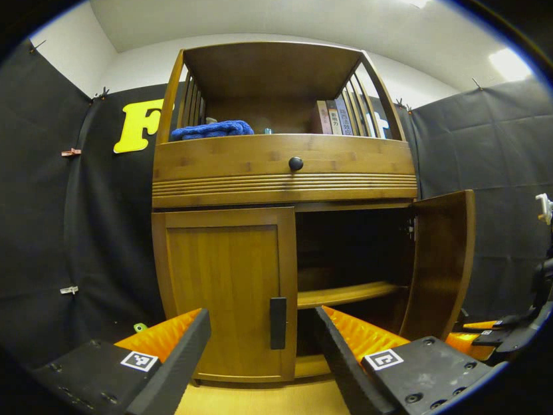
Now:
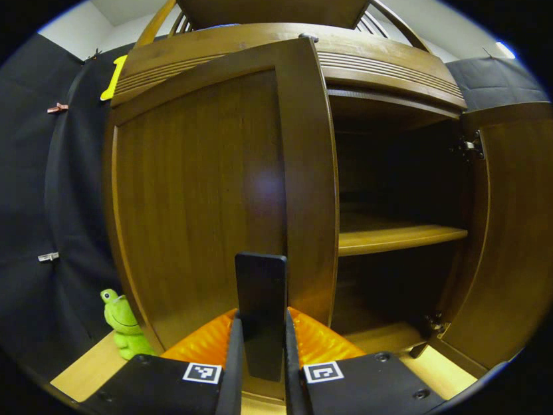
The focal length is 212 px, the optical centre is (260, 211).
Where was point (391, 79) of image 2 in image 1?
[354, 191]
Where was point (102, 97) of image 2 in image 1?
[115, 149]
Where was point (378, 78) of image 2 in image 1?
[343, 193]
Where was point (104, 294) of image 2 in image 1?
[136, 327]
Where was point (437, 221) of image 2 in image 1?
[387, 279]
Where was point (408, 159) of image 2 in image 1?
[372, 227]
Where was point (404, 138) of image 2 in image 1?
[370, 210]
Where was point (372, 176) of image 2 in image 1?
[345, 236]
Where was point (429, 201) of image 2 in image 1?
[383, 262]
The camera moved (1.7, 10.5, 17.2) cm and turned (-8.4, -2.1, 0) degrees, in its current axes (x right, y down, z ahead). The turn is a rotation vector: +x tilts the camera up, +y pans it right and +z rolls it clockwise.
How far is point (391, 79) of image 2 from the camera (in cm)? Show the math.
Same point in image 1: (354, 191)
Lens distortion: too large to triangulate
Depth by eye: about 19.3 cm
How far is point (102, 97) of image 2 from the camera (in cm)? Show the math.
Same point in image 1: (115, 149)
Lens distortion: too large to triangulate
Depth by eye: about 57.8 cm
